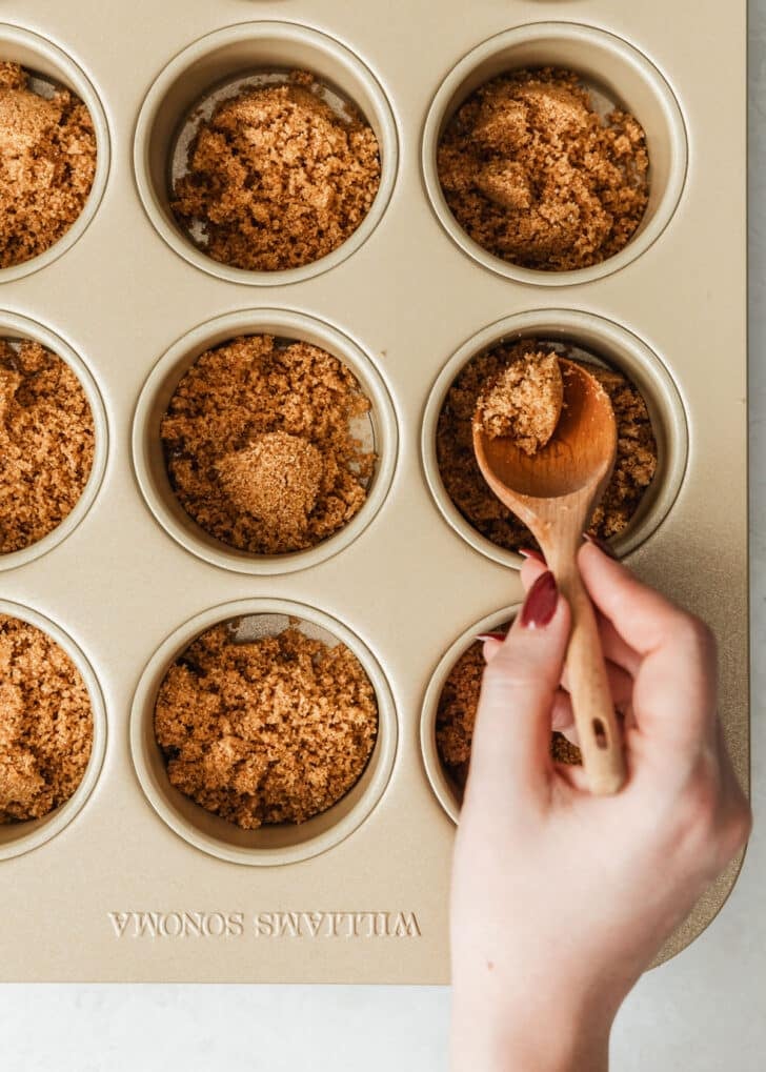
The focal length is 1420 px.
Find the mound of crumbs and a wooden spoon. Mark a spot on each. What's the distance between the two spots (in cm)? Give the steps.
Mound of crumbs: pixel (266, 726), depth ~ 41.2 cm
Wooden spoon: pixel (560, 534), depth ~ 38.3 cm
Offset across the image ~ 9.9 cm
Depth offset = 41.2 - 38.3 = 2.9 cm
Straight-line distance = sqrt(offset across the image**2 + depth offset**2) = sqrt(9.9**2 + 2.9**2) = 10.3 cm
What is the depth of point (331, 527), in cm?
41.3
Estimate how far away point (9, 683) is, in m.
0.41
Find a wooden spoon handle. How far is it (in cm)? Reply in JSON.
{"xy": [591, 688], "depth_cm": 34.7}
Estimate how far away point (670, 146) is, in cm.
40.4
